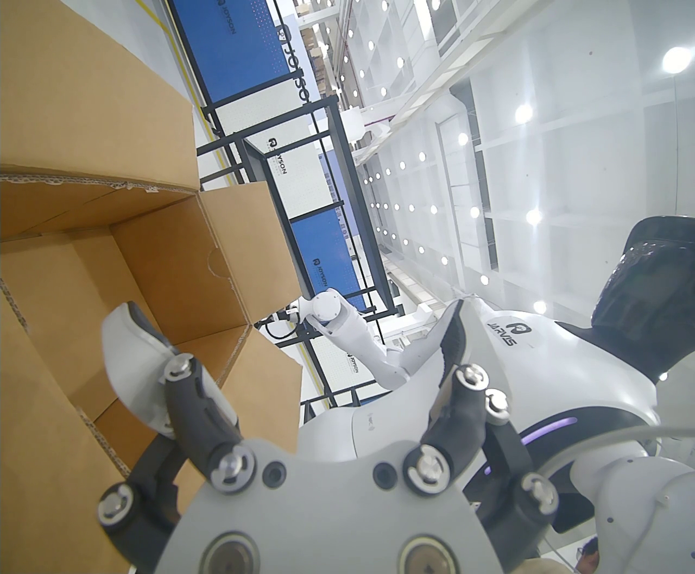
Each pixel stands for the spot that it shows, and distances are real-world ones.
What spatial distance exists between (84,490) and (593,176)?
5428 millimetres

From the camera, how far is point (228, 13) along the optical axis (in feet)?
7.754

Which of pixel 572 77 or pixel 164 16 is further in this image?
pixel 572 77

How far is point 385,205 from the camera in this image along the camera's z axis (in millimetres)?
7307

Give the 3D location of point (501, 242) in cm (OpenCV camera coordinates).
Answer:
(342.2, -99.9, 514.3)

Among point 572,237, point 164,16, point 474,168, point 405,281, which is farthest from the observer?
point 405,281

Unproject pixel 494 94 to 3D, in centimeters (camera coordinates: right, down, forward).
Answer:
(281.2, -342.2, 426.7)

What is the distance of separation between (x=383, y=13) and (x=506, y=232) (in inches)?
204.56

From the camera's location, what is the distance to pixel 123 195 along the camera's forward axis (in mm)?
269

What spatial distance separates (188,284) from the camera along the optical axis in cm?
42.7

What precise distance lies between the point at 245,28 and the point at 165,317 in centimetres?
334.0

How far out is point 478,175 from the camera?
17.197ft

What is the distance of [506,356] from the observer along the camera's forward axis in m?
0.375

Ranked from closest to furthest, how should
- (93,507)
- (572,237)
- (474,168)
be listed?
(93,507) < (572,237) < (474,168)

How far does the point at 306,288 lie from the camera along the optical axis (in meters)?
1.230

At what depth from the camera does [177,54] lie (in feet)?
7.843

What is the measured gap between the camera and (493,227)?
5.228 meters

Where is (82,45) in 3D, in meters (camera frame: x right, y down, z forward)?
(-0.190, -0.187, 0.169)

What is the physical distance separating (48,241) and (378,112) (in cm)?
696.3

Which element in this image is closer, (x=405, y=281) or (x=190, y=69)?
(x=190, y=69)

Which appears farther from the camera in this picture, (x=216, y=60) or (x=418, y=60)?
(x=418, y=60)

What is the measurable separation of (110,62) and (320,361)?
11.275 ft

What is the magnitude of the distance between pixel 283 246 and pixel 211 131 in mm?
2817
